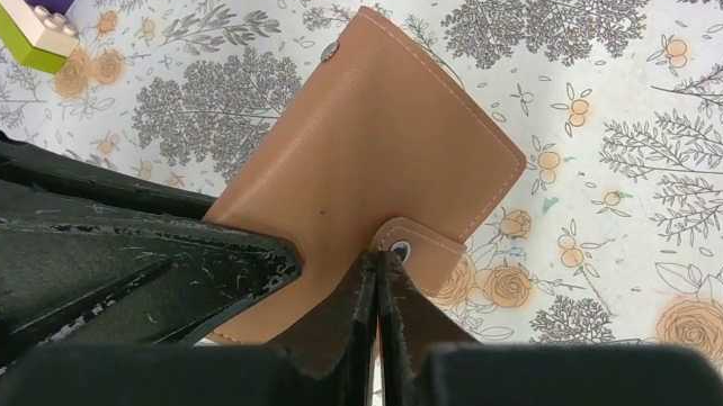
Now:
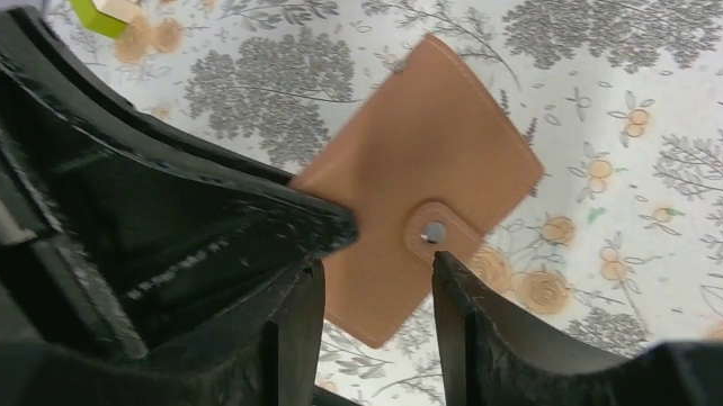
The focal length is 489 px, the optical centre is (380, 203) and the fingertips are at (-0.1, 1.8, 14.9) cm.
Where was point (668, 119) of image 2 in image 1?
[607, 107]
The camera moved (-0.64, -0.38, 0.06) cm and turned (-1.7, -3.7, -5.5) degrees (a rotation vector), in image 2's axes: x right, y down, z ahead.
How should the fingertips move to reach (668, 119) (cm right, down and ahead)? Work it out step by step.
Match in image 1: (607, 107)
Lens distortion: small, but the shift is too small to rely on once the turn is undone
Depth ≈ 27.7 cm
Right of the camera ≈ 16.5 cm
Down from the camera ≈ -4.8 cm
Offset = (right, down, depth) − fingertips = (16.5, -4.8, 27.7) − (-0.1, 1.8, 14.9) = (16.6, -6.6, 12.8) cm
Would the fingertips close on that exact spot? no
